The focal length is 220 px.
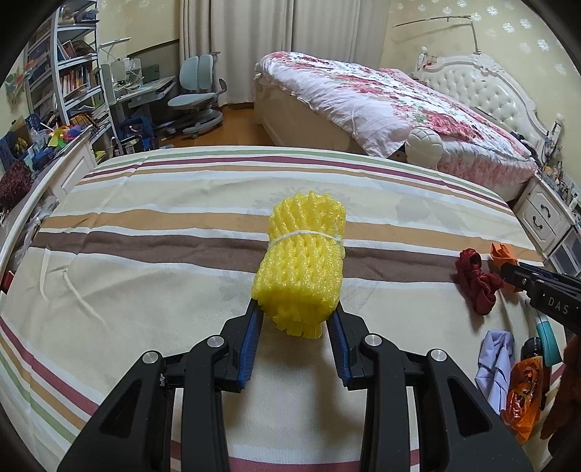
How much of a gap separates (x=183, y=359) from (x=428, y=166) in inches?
21.82

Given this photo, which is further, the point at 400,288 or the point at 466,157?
the point at 466,157

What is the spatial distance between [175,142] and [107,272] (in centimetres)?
203.6

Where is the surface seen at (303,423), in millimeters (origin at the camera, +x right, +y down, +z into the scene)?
(5, 96, 90)

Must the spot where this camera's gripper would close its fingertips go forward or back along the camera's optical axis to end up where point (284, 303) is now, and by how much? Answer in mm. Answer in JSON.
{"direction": "back", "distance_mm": 37}

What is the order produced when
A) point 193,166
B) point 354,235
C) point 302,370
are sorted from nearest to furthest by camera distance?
point 302,370
point 354,235
point 193,166

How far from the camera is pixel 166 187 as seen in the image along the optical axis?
214mm

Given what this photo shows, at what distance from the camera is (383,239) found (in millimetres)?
179

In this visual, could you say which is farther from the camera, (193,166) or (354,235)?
(193,166)

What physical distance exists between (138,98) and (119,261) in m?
1.851

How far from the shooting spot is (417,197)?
0.226 metres

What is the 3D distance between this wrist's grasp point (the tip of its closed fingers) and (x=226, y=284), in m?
0.048

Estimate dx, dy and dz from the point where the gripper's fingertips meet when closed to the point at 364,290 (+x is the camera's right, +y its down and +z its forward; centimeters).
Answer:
(4.9, -0.3, 1.6)

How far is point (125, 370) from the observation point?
94 millimetres

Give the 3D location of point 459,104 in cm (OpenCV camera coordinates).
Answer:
(138.2, -116.3, 117.2)

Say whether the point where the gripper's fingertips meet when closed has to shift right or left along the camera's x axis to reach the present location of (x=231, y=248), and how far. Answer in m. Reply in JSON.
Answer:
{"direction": "left", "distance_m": 0.047}

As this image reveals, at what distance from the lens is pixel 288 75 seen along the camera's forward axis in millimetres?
907

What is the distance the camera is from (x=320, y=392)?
10.3 centimetres

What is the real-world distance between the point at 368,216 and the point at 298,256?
0.397ft

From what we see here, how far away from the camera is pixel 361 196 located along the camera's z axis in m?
0.216

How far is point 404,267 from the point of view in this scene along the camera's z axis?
6.34 inches

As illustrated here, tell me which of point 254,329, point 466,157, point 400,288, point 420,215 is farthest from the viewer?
point 466,157

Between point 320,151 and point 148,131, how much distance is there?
169.6cm

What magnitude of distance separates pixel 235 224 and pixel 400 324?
148 millimetres

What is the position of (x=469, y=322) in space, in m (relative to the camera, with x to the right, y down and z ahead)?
(0.140, 0.062, 0.127)

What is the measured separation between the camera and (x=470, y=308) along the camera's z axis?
135 mm

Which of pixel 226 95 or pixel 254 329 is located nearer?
pixel 254 329
